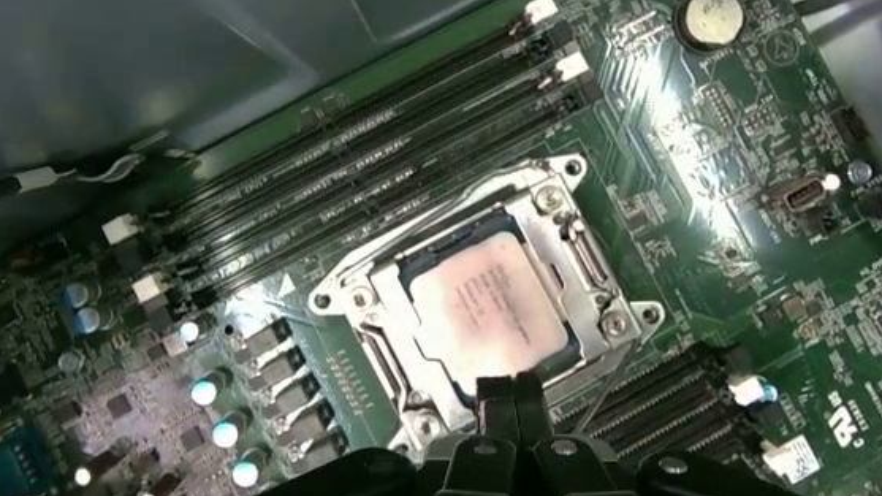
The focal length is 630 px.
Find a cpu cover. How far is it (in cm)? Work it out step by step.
Position in the image: (387, 282)
Endpoints: (372, 362), (597, 242)
Size in the image = √((597 - 372)² + (362 - 242)²) = 255 px
Actual size ≈ 8.3 cm
Depth = focal length × actual size / size in the image = 630 × 8.3 / 255 = 20.5 cm
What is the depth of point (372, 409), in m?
0.206
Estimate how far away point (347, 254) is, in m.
0.209
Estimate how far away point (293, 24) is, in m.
0.153
